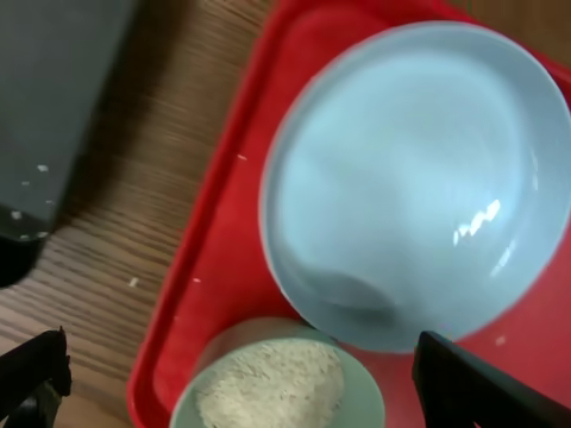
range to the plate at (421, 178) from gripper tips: 18.1 cm
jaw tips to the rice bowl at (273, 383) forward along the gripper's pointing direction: 10.0 cm
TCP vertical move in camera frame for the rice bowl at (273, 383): Down
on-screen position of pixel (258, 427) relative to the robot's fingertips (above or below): Below
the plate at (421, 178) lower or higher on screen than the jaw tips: Higher
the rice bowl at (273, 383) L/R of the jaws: Right
